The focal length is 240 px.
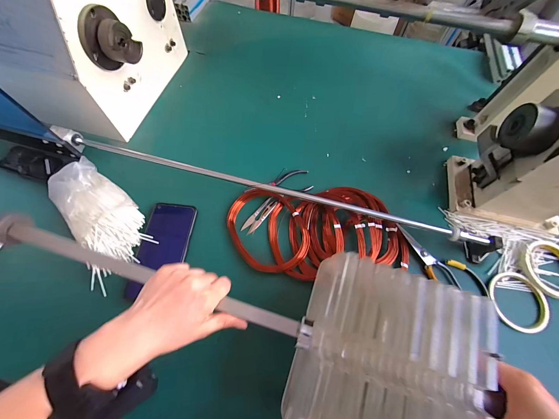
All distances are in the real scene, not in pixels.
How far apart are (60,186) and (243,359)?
0.432 meters

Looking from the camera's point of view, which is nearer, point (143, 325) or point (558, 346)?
point (143, 325)

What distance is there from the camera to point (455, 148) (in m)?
0.519

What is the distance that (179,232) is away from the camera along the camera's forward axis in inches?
16.08

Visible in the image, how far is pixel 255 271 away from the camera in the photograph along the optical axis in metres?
0.396

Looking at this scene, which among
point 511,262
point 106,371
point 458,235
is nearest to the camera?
point 106,371

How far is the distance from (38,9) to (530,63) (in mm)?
758

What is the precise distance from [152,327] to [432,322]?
0.290m

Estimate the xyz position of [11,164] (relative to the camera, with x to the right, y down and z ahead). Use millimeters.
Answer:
(-501, -85, 457)

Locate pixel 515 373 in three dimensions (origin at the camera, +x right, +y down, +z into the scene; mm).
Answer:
(238, 165, 245)

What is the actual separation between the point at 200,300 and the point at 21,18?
1.529 ft

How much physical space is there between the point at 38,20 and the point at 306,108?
45.8cm

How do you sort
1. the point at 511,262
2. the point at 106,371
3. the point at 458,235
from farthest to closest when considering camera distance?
the point at 511,262
the point at 458,235
the point at 106,371

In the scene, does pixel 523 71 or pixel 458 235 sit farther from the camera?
pixel 523 71

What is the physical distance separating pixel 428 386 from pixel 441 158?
44.0cm

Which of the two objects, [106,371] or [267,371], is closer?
[106,371]

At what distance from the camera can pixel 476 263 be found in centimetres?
41.8

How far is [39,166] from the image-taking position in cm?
44.8

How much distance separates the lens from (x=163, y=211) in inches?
16.77

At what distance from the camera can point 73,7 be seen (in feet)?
1.120

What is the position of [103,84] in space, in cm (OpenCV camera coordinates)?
(-30.2, -21.5, 41.9)

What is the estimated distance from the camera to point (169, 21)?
533mm

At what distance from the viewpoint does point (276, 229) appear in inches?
16.89
